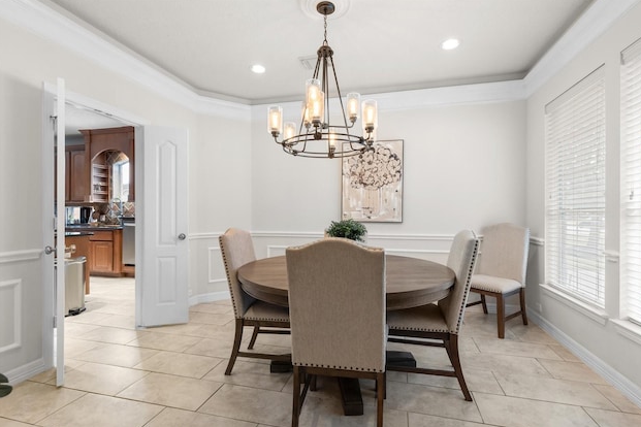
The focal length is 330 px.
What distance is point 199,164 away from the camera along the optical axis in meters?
4.19

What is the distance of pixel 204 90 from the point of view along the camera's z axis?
4.12 metres

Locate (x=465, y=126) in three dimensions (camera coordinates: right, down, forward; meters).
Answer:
(1.68, -1.01, 3.81)

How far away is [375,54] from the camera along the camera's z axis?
3133 millimetres

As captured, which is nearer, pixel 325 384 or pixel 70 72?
pixel 325 384

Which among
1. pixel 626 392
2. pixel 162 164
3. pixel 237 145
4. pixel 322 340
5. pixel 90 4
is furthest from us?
pixel 237 145

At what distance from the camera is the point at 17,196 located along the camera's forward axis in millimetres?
2292

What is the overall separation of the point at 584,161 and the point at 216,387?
324 centimetres

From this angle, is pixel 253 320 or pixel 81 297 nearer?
pixel 253 320

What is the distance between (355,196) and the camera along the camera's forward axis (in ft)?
13.5

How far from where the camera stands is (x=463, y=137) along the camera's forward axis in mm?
3815

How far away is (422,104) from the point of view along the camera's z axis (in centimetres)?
391

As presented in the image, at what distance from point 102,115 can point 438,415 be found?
3.58m

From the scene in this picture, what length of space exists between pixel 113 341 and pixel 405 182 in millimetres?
3419

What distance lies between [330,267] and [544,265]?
8.84ft

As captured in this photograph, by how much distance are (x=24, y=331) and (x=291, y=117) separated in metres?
3.39

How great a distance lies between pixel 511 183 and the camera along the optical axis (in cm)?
369

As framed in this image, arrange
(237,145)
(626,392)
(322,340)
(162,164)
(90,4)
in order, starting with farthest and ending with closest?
(237,145), (162,164), (90,4), (626,392), (322,340)

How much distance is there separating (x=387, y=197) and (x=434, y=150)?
779 millimetres

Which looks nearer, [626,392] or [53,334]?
[626,392]

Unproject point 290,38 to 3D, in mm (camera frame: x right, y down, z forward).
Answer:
(-258, -1518, 2867)

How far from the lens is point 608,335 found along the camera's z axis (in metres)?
2.22

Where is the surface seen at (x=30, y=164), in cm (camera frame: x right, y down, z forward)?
(-206, -35, 237)
